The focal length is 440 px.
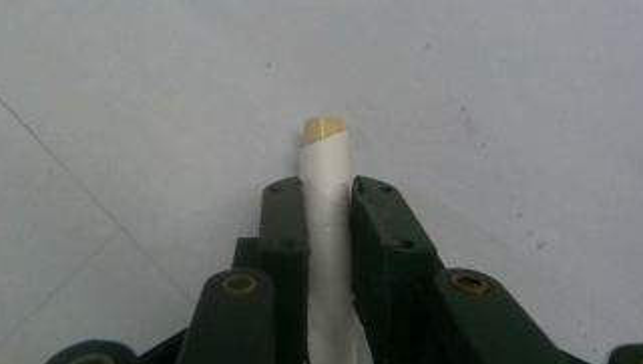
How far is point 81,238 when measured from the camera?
0.108m

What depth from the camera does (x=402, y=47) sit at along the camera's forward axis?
0.425 ft

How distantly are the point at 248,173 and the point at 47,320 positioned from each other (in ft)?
0.203

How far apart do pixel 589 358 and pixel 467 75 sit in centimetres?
7.9

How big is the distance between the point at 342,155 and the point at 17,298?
88mm

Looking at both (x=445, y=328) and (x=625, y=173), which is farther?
(x=625, y=173)

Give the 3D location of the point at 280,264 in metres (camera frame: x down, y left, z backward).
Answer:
(0.014, 0.007, -0.072)

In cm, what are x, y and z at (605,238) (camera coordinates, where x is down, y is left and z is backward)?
(1.5, -7.3, -11.8)

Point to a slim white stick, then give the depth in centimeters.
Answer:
(328, 212), 8.8 centimeters

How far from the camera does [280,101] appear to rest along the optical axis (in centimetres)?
12.2

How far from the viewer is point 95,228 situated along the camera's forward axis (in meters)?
0.109

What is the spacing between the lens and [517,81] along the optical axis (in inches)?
5.07

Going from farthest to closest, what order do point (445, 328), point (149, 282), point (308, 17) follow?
point (308, 17), point (149, 282), point (445, 328)

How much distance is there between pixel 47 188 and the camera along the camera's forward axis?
0.364 feet

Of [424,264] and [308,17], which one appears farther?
[308,17]

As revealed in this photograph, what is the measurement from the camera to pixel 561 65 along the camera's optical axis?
13.1 centimetres

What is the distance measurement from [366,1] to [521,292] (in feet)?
0.302

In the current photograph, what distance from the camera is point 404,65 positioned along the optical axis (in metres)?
0.128
